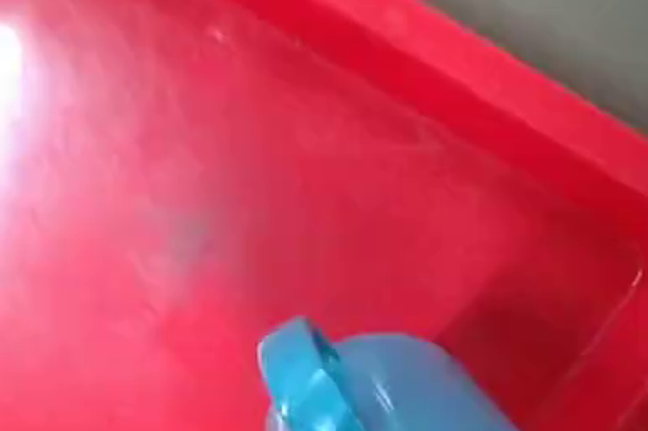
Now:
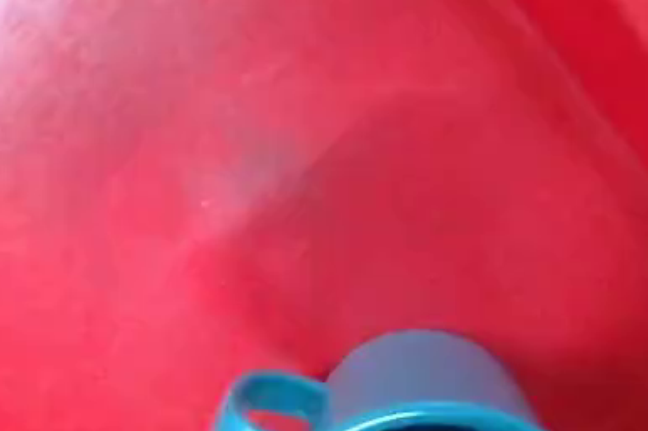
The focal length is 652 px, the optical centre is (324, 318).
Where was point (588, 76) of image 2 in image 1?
[402, 92]
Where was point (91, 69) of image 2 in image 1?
[45, 211]
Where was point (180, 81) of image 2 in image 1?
[111, 198]
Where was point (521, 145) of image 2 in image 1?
[376, 159]
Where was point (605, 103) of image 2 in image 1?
[424, 107]
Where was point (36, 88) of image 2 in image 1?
[10, 238]
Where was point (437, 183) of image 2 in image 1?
[324, 209]
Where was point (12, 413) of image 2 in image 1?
out of view
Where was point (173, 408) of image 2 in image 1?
out of view
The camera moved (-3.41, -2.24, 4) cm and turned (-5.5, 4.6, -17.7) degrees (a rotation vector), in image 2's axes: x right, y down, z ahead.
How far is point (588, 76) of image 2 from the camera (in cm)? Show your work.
Same point in image 1: (402, 92)
Lens distortion: small
With the camera's turn undone = (402, 92) rotated by (5.5, -4.6, 17.7) degrees = (428, 51)
Disparity in x = 428 − 588 = -160 px
Pixels from centre = 428 − 324 = 104 px
Depth = (focal length × move right − pixels from centre × move ahead) ÷ disparity = (652 × (-3.41) − 104 × 4) ÷ (-160) = (-2223.32 − 416) ÷ (-160) = -2639.32 ÷ (-160) = 16.5 cm
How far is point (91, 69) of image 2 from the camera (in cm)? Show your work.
Same point in image 1: (45, 211)
Lens distortion: small
With the camera's turn undone = (45, 211) rotated by (5.5, -4.6, 17.7) degrees = (32, 47)
Disparity in x = 32 − 91 = -59 px
Pixels from centre = 32 − 324 = -292 px
Depth = (focal length × move right − pixels from centre × move ahead) ÷ disparity = (652 × (-3.41) − (-292) × 4) ÷ (-59) = (-2223.32 − (-1168)) ÷ (-59) = -1055.32 ÷ (-59) = 17.9 cm
